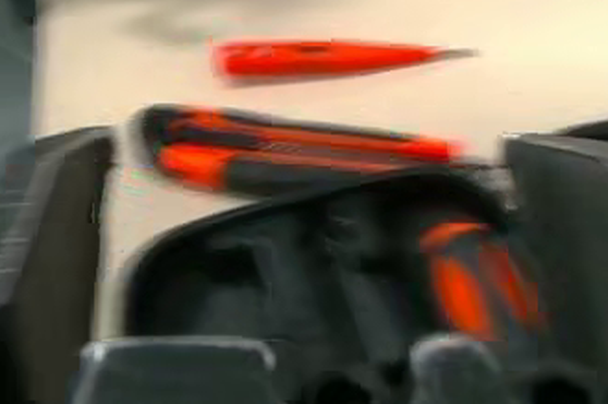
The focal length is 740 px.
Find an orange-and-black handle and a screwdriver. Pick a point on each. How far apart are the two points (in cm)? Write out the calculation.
Orange-and-black handle: at (167, 124), depth ≈ 31.1 cm
Screwdriver: at (265, 59), depth ≈ 34.4 cm
Difference across the image ≈ 5.1 cm
Depth difference = 34.4 − 31.1 = 3.3 cm
Straight-line distance = √(difference across the image² + depth difference²) = √(5.1² + 3.3²) = 6.1 cm
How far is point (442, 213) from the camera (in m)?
0.26
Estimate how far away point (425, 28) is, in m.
0.36
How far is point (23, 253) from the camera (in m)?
0.07
